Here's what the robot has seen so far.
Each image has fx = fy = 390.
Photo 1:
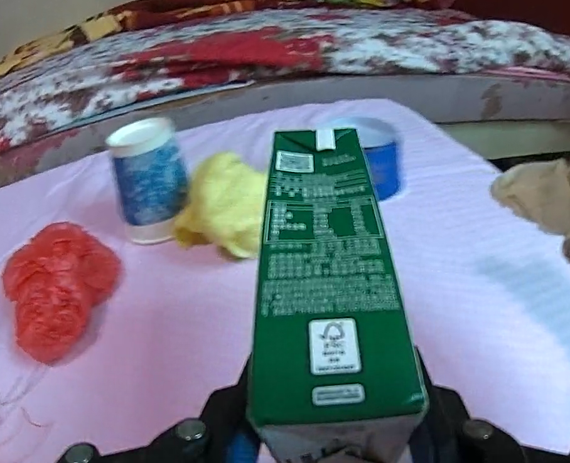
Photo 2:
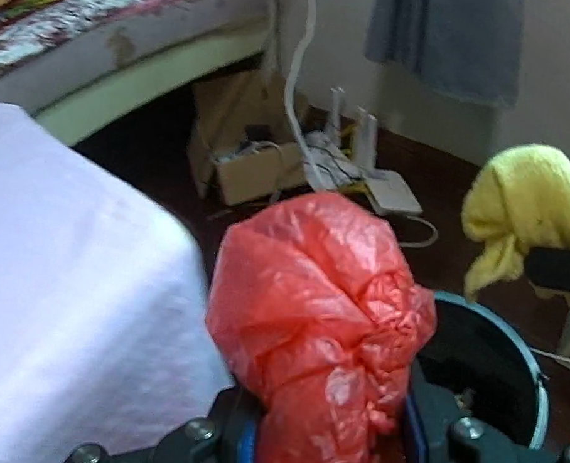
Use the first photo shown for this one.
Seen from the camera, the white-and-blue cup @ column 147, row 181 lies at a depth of 275 millimetres.
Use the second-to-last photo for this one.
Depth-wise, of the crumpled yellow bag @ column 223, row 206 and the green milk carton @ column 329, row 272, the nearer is the green milk carton.
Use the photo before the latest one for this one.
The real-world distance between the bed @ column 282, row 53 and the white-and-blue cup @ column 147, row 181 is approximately 358 millimetres.
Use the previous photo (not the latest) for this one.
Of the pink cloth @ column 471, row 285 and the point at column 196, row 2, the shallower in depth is the pink cloth @ column 471, row 285.
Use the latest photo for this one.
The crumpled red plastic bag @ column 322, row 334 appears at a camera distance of 86 millimetres.
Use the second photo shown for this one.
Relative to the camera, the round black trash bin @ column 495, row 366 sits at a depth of 350 millimetres.
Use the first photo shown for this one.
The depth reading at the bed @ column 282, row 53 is 533 millimetres.
